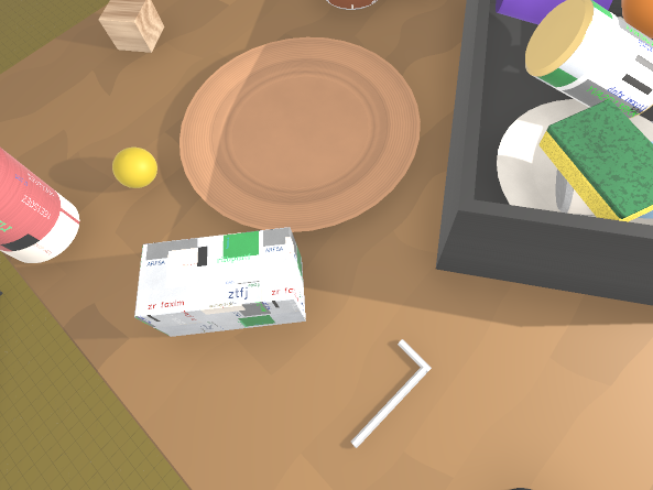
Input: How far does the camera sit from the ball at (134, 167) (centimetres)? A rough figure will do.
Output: 45 centimeters
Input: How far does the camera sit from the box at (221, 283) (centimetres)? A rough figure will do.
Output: 35 centimeters
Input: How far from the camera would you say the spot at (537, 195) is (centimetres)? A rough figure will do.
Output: 42 centimeters
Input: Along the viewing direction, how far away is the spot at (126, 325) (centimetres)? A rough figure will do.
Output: 42 centimeters
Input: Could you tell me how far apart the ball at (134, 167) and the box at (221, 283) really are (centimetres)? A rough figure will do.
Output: 18 centimeters
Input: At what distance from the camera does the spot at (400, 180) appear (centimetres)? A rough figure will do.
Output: 44 centimeters
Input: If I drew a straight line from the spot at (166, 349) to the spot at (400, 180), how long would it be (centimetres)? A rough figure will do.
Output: 27 centimeters
